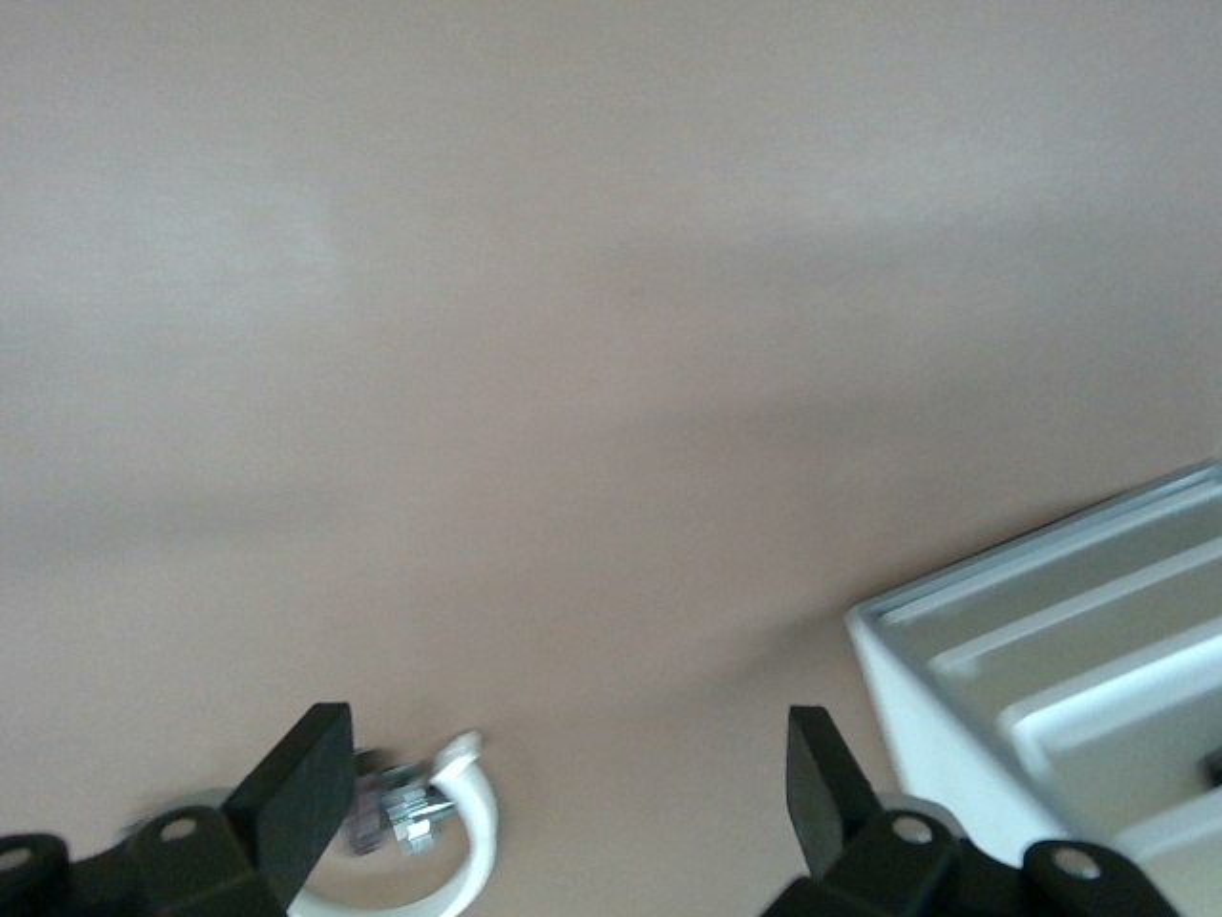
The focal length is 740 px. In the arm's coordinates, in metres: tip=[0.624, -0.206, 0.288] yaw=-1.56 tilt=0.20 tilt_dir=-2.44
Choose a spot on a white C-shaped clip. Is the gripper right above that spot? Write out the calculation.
White C-shaped clip: pixel (461, 778)
Going straight down, the gripper lands at: (536, 455)
Gap right in the picture ~ -0.060 m
Gap up in the picture ~ -0.213 m
Picture right, in the arm's axes = (cos(yaw), sin(yaw)) = (cos(-1.56), sin(-1.56)) = (0.011, -1.000)
Picture up, in the arm's axes = (-sin(yaw), cos(yaw)) = (1.000, 0.011)
Move = gap right * picture right + gap up * picture up = -0.060 * (0.011, -1.000) + (-0.213) * (1.000, 0.011) = (-0.214, 0.058) m
New position = tip + move = (0.624, -0.206) + (-0.214, 0.058) = (0.410, -0.148) m
Length of the move = sqrt((-0.214)**2 + 0.058**2) = 0.222 m
Lined up (within 0.02 m)? 0.222 >= 0.02, so no
